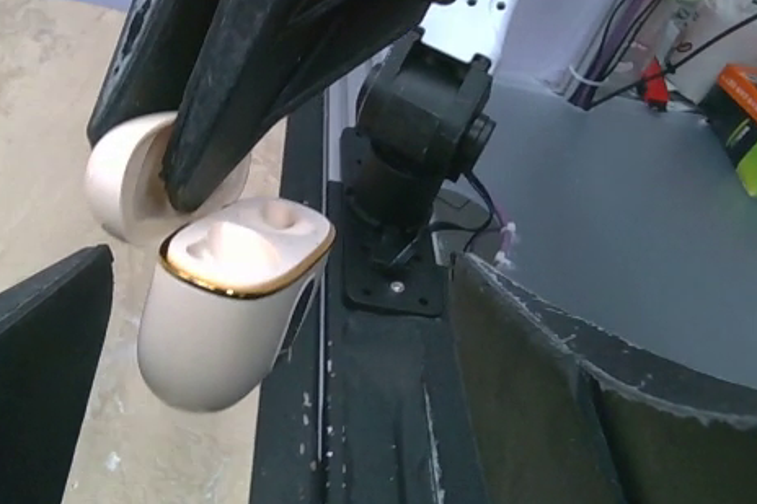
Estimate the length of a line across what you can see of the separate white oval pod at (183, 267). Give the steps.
True size ~ 3.9 cm
Edge pixels: (91, 209), (285, 332)
Size in pixels = sqrt((285 - 91)**2 + (332 - 209)**2) = 230 px
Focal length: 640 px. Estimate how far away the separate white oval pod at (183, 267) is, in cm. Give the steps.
Depth = focal length * true size / size in pixels = 640 * 3.9 / 230 = 10.9 cm
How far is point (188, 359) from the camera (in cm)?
10.2
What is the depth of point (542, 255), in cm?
51.7
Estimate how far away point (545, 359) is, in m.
0.087
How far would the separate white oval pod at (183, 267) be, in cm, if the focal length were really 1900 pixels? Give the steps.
Depth = focal length * true size / size in pixels = 1900 * 3.9 / 230 = 32.2 cm
